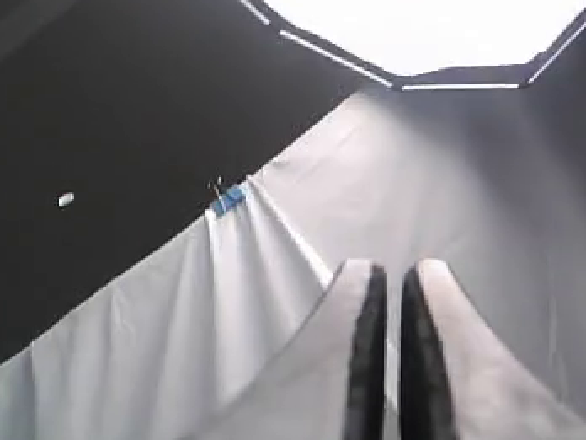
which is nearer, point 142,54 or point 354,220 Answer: point 354,220
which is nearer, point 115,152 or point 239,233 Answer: point 239,233
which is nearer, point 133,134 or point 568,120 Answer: point 568,120
